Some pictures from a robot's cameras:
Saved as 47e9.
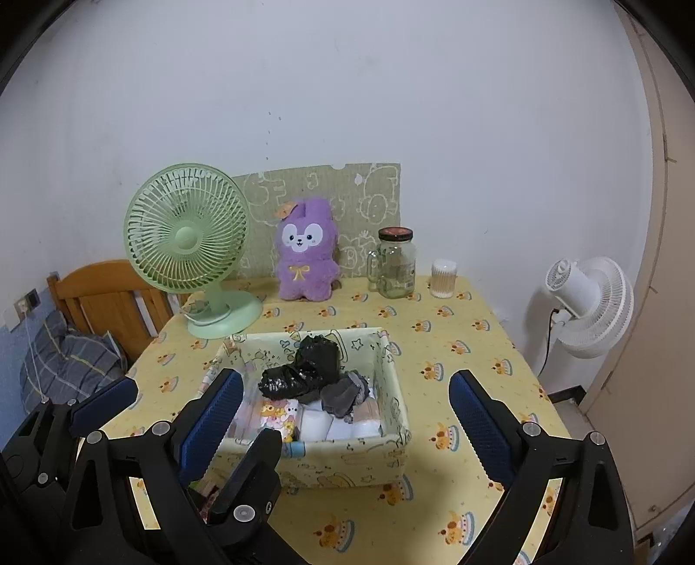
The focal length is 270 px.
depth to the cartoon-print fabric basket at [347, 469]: 197 mm
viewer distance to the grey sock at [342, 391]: 288 mm
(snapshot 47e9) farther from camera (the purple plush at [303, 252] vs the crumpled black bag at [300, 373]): the purple plush
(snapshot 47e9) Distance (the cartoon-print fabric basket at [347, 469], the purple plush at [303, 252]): 426 mm
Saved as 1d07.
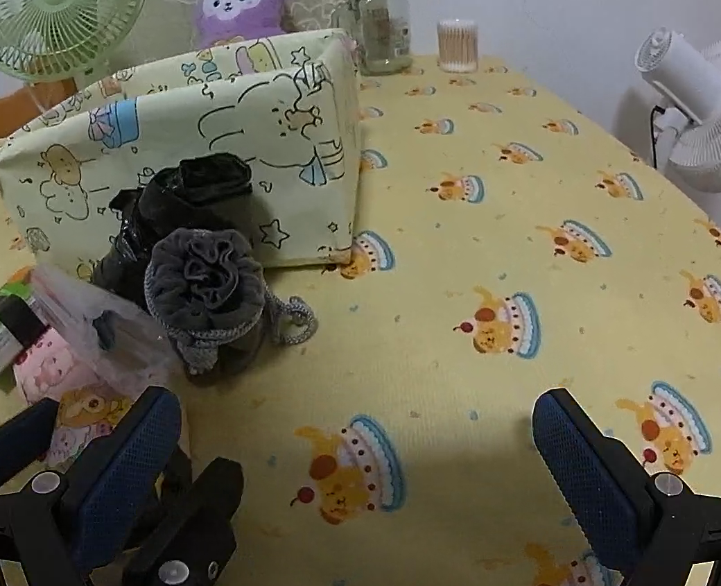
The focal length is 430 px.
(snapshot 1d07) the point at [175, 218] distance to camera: 141 mm
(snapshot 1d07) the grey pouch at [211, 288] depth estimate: 128 mm
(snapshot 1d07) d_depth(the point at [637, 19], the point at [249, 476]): 398 mm
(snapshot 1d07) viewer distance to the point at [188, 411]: 152 mm
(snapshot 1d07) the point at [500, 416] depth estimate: 138 mm
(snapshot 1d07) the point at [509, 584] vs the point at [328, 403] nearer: the point at [509, 584]
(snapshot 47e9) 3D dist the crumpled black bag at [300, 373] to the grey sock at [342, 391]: 52 mm
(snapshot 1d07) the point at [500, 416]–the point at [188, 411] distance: 115 mm
